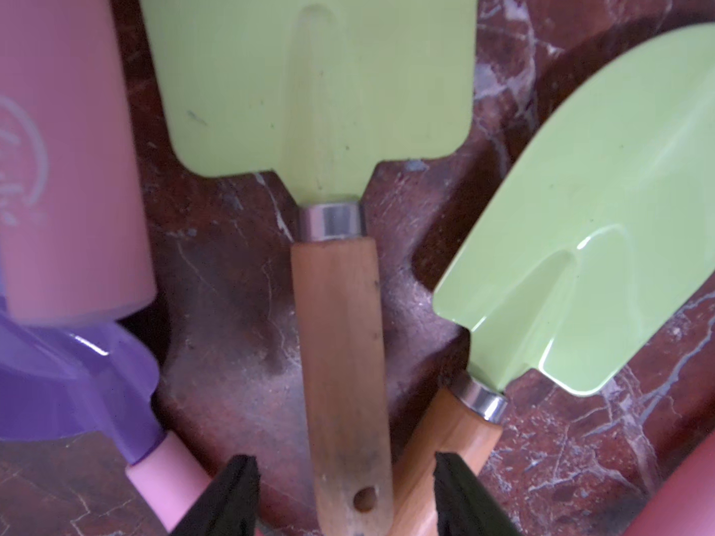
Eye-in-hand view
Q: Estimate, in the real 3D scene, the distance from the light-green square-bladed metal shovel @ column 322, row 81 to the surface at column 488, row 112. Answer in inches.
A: 2
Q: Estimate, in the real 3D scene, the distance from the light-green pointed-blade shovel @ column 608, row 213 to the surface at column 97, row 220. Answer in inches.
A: 5
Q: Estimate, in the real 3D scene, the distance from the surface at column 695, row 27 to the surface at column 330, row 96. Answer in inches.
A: 4
